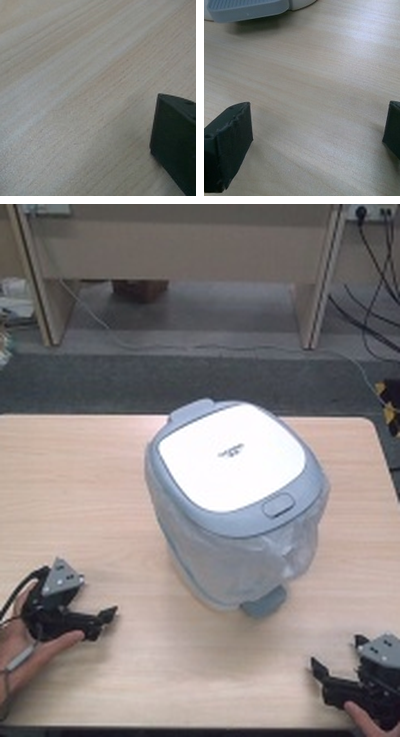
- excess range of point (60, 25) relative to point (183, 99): 4.0 cm.
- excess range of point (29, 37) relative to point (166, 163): 3.7 cm.
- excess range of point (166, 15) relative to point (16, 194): 6.1 cm.
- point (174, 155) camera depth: 8.8 cm.
